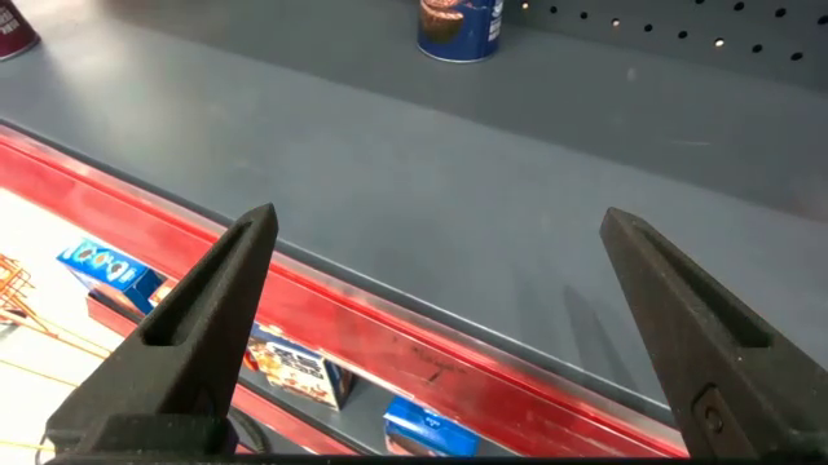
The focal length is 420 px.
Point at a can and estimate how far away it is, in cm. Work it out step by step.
Position in the image: (458, 31)
Opposite edges: (418, 31), (500, 31)
Apparent span = 500 - 418 = 82 px
Actual span ≈ 6.1 cm
Depth = focal length * actual span / apparent span = 420 * 6.1 / 82 = 31.2 cm
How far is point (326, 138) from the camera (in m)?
0.265
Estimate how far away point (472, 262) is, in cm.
21.1
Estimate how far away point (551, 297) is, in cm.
19.9
